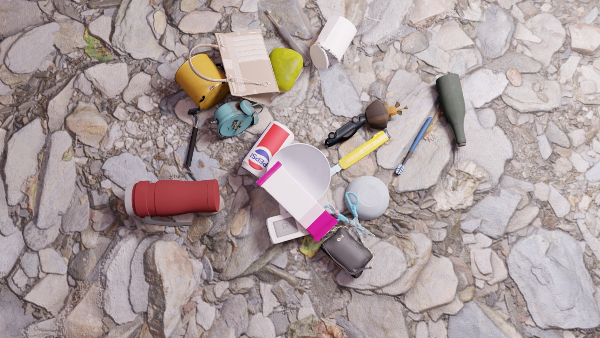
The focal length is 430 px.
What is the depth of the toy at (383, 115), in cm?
103.0
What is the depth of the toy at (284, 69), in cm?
105.6
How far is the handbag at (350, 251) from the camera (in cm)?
97.5
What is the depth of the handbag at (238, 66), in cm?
99.8
